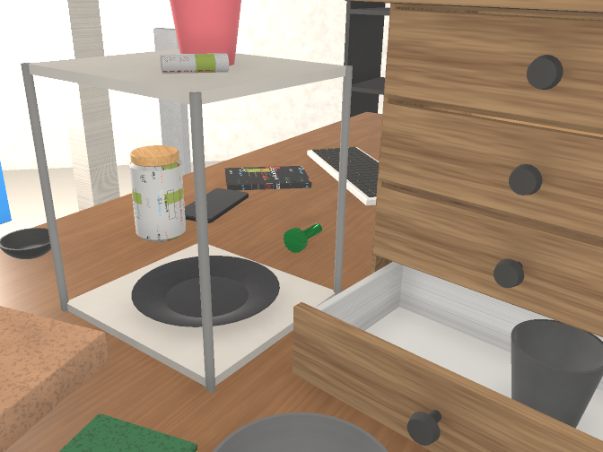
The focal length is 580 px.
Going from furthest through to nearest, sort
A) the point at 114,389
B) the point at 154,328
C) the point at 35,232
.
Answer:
the point at 35,232 → the point at 154,328 → the point at 114,389

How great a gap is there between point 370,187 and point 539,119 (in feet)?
2.064

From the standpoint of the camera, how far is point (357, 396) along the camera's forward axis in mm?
550

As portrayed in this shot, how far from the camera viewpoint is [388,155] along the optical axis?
0.614 metres

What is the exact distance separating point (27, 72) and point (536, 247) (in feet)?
1.787

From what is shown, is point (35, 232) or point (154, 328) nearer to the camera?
point (154, 328)

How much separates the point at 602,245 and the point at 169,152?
624 mm

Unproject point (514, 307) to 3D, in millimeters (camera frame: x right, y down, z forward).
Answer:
(232, 89, 625)

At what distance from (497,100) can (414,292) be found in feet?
0.909

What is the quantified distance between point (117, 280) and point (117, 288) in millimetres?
23

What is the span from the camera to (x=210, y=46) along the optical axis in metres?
0.606

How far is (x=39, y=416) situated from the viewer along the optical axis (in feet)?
1.782

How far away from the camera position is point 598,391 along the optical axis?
1.917ft

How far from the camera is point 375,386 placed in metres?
0.530

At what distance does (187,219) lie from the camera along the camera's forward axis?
39.62 inches

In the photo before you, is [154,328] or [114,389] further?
[154,328]

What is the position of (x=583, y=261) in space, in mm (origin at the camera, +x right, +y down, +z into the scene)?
(250, 31, 508)

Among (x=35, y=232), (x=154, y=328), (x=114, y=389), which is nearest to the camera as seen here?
(x=114, y=389)

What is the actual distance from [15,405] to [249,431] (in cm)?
21.3

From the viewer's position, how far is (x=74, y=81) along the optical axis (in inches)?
22.43

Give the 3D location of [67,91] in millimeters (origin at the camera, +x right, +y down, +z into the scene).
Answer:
(-903, -518, 2238)

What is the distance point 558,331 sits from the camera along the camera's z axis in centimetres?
55.6
